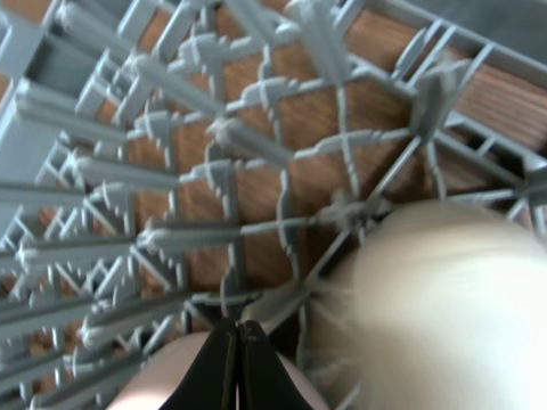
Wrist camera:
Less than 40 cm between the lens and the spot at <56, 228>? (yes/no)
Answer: yes
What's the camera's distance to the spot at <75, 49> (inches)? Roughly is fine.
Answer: Maybe 9 in.
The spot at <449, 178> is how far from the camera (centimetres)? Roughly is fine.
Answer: 19 cm from the camera.
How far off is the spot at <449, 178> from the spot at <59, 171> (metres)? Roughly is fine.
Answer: 0.25 m
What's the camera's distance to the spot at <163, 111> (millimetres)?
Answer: Estimated at 243 mm.
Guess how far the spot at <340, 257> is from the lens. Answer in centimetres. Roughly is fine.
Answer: The spot at <340, 257> sits about 20 cm away.
